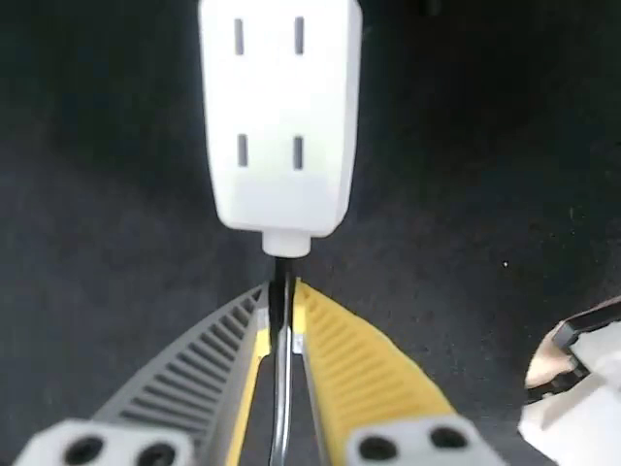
(1) Need depth of the white outlet block at (279,116) from the camera. A rough figure will do.
Solution: Estimated at 9 centimetres.
(2) Does the camera see the point at (65,276) from a shorter distance than the point at (458,339)? Reply YES or NO.
Solution: YES
(3) Find the distance between the point at (284,70) and the camera. A rough figure will do.
Solution: Approximately 9 centimetres.
(4) Which is at less depth: the point at (556,62) or the point at (194,342)?
Solution: Pretty sure it's the point at (194,342).
(5) Which one is deeper in the image, the point at (191,380) or the point at (44,145)?
Solution: It would be the point at (44,145).
(6) Estimate the true distance between the point at (194,342) and the white outlet block at (279,116). A rough figure will do.
Solution: I get 5 centimetres.
